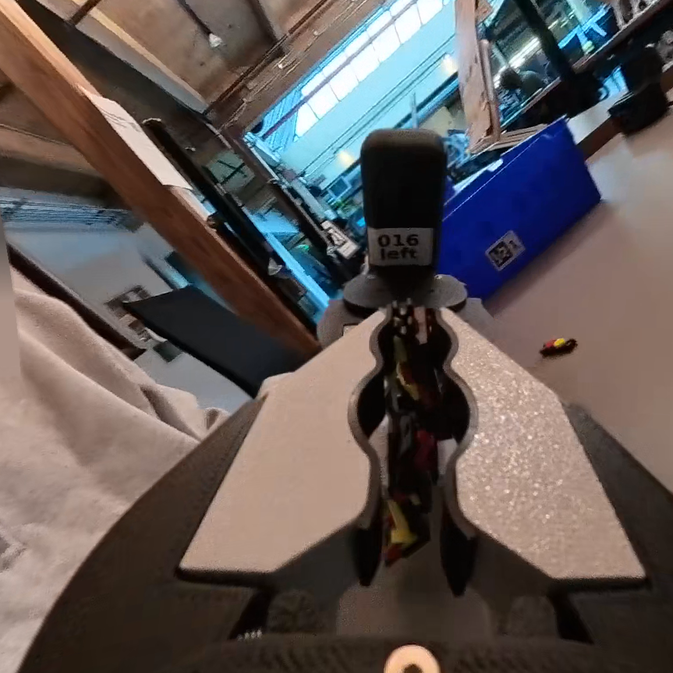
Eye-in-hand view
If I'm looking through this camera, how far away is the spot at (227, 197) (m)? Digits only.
0.927
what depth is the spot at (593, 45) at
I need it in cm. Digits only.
429.1
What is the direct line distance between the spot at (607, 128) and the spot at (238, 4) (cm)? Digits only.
555.4
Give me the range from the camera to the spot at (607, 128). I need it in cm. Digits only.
75.0
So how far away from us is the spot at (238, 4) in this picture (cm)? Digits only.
518.3
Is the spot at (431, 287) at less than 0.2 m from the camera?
No.
